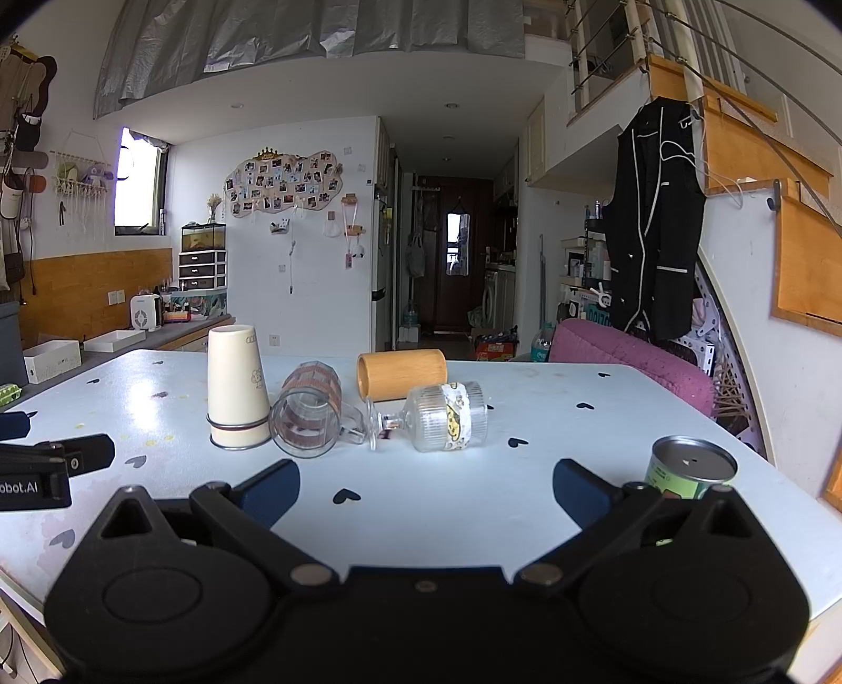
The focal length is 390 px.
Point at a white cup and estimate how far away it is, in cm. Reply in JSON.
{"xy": [236, 389], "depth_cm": 38.7}
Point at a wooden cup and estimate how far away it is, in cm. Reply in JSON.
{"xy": [403, 373], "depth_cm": 53.9}
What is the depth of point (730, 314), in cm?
62.6
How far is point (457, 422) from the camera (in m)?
0.393
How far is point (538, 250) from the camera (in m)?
2.442
